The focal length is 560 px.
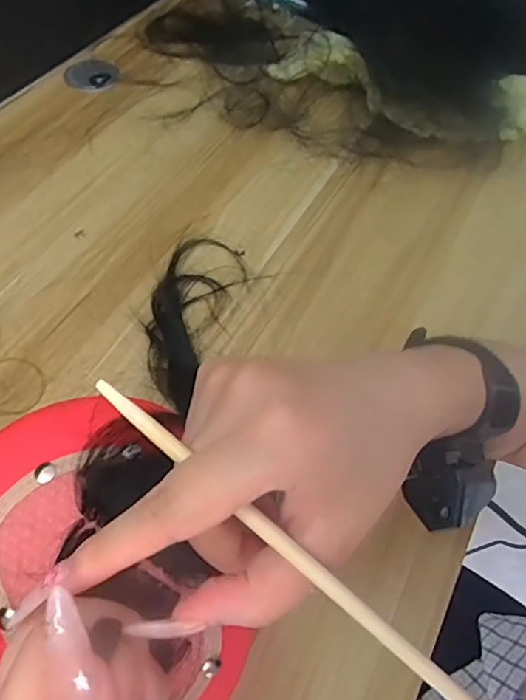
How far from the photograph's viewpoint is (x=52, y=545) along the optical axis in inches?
9.76

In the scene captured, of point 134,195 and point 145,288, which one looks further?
point 134,195

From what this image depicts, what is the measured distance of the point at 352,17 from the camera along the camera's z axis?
0.728 m

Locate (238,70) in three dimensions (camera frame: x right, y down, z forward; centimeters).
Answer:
(-2.8, -31.7, 65.1)

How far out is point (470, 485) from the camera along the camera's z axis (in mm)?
285

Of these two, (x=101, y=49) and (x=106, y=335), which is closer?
(x=106, y=335)

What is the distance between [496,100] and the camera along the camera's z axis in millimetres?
612

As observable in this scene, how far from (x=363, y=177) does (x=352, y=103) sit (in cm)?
10.6

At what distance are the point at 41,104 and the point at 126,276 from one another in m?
0.282

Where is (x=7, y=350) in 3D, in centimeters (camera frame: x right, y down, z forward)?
(-20.0, 0.1, 44.7)

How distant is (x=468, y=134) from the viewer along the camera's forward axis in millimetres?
611

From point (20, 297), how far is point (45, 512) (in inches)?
10.76

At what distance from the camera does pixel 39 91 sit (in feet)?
2.102

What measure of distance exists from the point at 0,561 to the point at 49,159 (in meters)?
0.446

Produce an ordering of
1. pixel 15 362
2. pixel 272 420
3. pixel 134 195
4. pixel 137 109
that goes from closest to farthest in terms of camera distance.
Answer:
pixel 272 420, pixel 15 362, pixel 134 195, pixel 137 109

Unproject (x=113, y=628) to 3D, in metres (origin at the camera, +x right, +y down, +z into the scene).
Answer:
(-0.047, 0.087, 0.174)

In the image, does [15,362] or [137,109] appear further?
[137,109]

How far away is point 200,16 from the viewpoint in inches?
29.41

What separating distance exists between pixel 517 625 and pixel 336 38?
64.2 cm

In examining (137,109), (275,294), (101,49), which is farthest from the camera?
(101,49)

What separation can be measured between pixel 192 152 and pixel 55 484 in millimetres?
423

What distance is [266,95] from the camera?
625 millimetres

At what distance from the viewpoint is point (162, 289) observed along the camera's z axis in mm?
466
